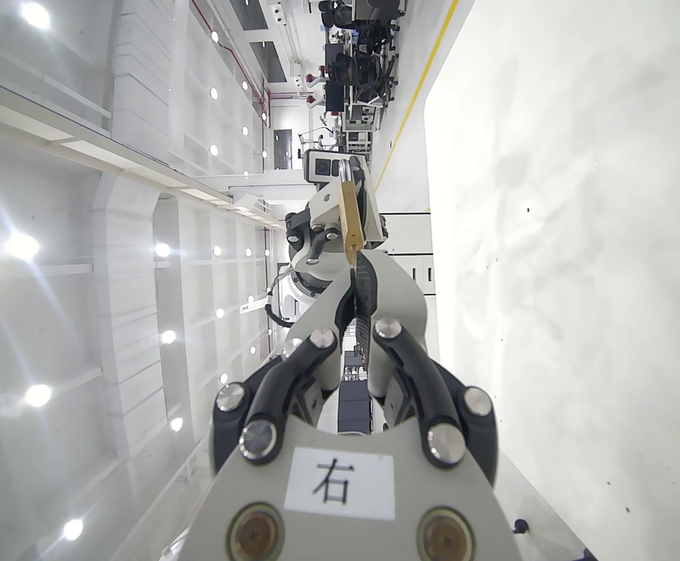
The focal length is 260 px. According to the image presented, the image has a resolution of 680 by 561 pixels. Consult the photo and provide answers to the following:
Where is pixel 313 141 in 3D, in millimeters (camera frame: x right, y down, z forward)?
(-884, -3081, 6149)

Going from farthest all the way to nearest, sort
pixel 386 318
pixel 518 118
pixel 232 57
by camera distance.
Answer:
pixel 232 57 > pixel 518 118 > pixel 386 318

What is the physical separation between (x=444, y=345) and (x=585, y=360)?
322 mm

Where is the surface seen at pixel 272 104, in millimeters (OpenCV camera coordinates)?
(-1957, -4123, 6264)

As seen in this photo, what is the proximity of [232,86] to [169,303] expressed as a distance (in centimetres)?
441.8

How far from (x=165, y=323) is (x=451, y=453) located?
461.7cm

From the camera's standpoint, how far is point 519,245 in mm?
271

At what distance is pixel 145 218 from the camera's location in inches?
126.94

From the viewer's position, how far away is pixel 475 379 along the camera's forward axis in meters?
0.388

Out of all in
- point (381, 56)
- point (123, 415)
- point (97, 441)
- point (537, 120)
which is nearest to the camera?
point (537, 120)

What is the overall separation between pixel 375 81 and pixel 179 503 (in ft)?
24.055

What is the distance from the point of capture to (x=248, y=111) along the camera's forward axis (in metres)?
5.537

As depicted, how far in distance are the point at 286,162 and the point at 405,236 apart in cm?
537.3

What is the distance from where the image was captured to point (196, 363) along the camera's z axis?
14.118ft

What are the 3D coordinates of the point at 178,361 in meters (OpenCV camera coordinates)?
(-2.726, 1.504, 3.844)

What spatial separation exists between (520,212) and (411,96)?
3.620 metres

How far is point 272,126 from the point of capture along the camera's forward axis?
629.6cm

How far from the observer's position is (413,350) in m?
0.082

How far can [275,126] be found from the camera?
6298 mm

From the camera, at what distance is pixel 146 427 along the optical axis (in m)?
3.120

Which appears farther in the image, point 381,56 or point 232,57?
point 232,57

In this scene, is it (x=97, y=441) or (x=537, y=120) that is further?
(x=97, y=441)

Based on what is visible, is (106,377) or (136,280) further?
(136,280)
